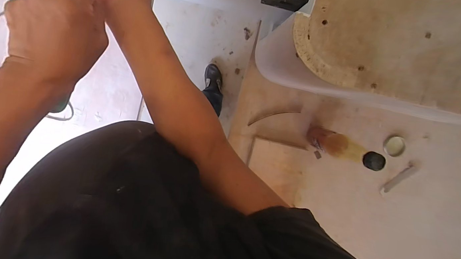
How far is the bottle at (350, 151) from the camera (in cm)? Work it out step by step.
Edges: (306, 134), (385, 162)
True size ~ 17.8 cm
Size in the image = sqrt((385 - 306)**2 + (162 - 134)**2) = 84 px
Focal length ~ 220 px
Depth = focal length * true size / size in the image = 220 * 17.8 / 84 = 46.6 cm
